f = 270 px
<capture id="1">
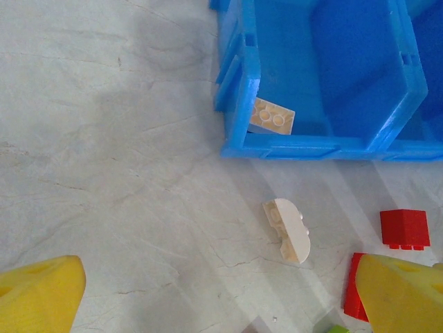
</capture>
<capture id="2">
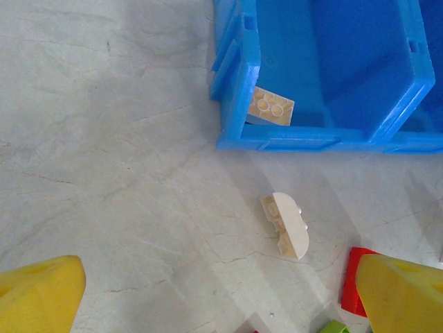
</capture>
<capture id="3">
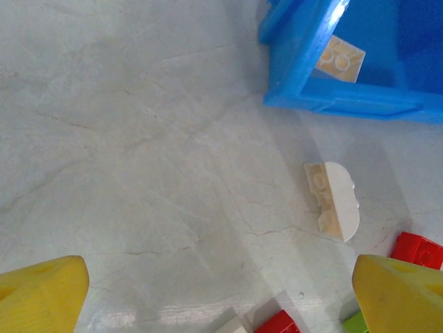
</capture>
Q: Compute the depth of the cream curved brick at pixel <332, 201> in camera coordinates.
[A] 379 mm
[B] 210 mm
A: B
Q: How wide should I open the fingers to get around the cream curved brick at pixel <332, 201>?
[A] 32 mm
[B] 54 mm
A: A
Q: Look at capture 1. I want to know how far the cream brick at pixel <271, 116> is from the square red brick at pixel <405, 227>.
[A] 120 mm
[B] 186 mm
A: B
